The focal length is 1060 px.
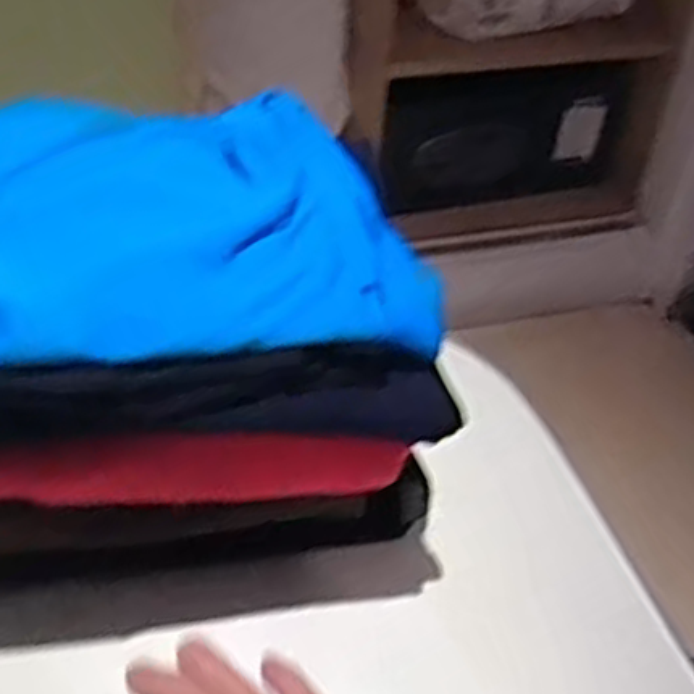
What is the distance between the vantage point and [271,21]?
1.490 m

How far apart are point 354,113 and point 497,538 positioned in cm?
98.5

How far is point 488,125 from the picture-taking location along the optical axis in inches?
62.87

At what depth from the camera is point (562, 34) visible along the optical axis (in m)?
1.586

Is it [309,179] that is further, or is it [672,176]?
[672,176]

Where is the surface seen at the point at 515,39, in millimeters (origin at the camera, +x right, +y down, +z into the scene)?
(249, -453, 1572)

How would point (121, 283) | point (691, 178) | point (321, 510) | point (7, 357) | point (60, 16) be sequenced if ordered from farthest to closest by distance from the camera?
point (691, 178) → point (60, 16) → point (321, 510) → point (121, 283) → point (7, 357)

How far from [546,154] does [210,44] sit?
1.982 feet

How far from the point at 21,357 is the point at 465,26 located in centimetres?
119.9

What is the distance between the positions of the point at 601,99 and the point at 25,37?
0.879 m

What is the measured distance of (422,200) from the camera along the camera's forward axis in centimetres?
163.2

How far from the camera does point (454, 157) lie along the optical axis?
62.85 inches

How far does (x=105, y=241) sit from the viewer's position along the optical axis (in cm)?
56.9

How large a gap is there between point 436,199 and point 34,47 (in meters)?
0.630

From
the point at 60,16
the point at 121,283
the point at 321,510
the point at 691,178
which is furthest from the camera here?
the point at 691,178

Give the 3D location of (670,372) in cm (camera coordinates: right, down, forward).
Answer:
(50.7, 3.9, 166.4)

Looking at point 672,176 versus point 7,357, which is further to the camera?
point 672,176

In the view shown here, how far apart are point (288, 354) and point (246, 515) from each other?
130 mm

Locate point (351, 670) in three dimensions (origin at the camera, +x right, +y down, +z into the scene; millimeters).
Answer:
(3, 207, 678)

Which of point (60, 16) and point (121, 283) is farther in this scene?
point (60, 16)

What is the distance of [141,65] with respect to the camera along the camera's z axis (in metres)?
1.512

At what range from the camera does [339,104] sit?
5.261 feet

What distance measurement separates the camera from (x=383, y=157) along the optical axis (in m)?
1.624
